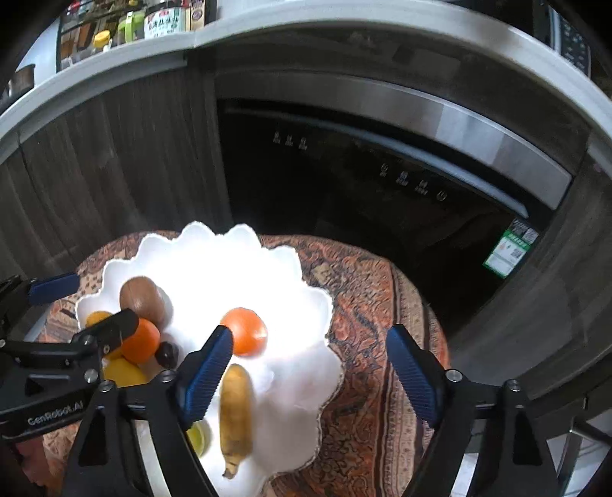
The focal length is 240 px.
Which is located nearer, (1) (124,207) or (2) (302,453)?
(2) (302,453)

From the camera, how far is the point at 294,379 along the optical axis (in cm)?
18.3

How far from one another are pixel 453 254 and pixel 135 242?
505 millimetres

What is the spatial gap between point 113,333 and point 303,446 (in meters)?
0.14

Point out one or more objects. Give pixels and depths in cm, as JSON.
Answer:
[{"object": "round patterned cloth", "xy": [367, 306], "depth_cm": 26.9}, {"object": "banana", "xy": [235, 416], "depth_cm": 15.3}, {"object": "lone orange", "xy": [244, 330], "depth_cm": 20.1}, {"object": "white scalloped plate", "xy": [214, 260], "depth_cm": 25.2}]

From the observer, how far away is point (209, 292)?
250mm

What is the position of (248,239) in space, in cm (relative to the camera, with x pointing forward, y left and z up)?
(24.5, 6.5, 2.5)

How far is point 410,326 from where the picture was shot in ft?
0.83

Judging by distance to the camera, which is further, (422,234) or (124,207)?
(124,207)

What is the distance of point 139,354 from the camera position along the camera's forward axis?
162 millimetres

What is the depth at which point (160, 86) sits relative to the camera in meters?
0.29

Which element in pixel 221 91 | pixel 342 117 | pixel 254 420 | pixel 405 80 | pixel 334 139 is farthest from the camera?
pixel 221 91

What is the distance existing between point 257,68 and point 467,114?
0.32 metres

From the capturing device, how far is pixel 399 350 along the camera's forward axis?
0.305 feet

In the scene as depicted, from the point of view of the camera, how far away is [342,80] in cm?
23.1

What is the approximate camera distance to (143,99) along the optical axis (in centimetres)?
27.5

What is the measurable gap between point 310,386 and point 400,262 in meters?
0.27

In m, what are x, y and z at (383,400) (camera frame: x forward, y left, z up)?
(0.196, -0.073, -0.135)
